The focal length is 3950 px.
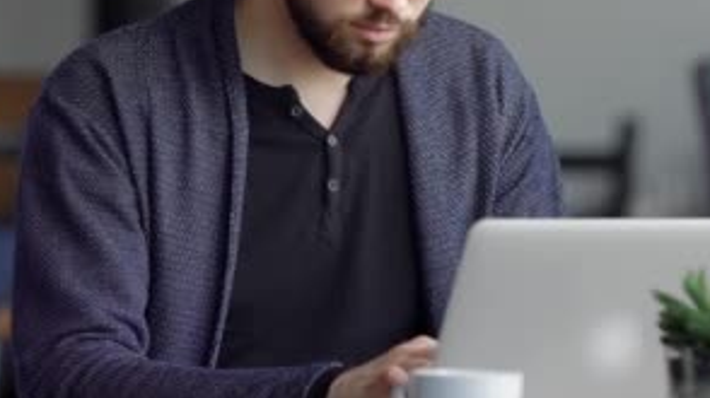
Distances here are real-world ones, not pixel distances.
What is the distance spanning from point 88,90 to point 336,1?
21 cm

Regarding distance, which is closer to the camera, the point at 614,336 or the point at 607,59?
the point at 614,336

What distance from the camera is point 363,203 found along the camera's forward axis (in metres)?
3.32

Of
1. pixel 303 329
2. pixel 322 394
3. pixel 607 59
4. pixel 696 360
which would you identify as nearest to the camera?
pixel 696 360

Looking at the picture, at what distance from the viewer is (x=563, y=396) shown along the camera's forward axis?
8.20 feet

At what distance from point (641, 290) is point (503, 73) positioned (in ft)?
3.29

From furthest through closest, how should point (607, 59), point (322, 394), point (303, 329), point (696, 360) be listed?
point (607, 59), point (303, 329), point (322, 394), point (696, 360)

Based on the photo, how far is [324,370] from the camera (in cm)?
272

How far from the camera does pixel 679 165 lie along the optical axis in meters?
12.6

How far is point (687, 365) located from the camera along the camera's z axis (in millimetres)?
2294

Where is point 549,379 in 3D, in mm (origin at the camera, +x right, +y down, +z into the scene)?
(123, 114, 2493)

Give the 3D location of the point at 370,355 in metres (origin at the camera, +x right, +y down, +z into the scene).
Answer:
(0.01, 0.13, 3.27)

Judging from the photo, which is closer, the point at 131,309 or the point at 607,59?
the point at 131,309

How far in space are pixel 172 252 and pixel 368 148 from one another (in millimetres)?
296

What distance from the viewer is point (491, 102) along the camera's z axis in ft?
11.2

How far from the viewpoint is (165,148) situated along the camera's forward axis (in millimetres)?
3119

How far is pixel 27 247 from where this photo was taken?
3018mm

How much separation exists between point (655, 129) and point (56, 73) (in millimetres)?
9589

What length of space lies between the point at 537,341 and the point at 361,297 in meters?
0.82

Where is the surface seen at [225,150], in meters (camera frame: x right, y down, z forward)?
(-0.10, -0.04, 3.17)

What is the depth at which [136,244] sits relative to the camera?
3.07 m

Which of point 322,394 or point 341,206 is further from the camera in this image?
point 341,206

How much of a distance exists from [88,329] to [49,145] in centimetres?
18
